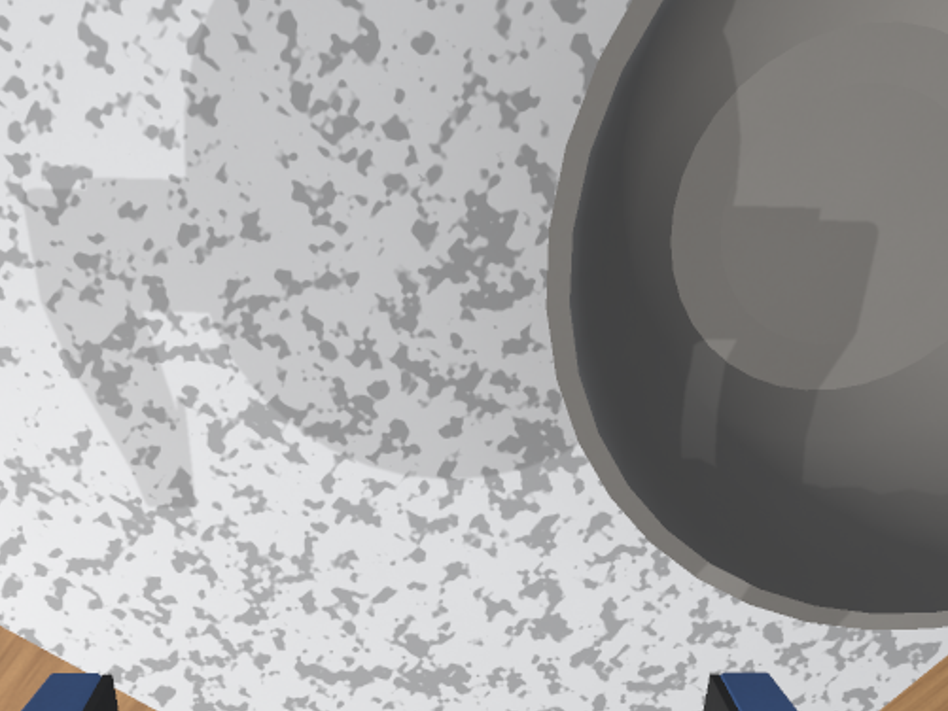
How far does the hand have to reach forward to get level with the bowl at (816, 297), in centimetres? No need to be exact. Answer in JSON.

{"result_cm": 4}

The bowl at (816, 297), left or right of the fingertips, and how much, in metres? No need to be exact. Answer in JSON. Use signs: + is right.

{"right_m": 0.07}

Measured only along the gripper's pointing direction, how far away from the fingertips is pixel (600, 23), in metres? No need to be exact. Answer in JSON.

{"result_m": 0.04}

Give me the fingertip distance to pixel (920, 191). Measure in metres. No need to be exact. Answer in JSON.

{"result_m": 0.12}

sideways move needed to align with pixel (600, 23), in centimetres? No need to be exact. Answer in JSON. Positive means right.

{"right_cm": 3}

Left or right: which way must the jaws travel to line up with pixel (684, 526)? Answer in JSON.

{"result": "right"}

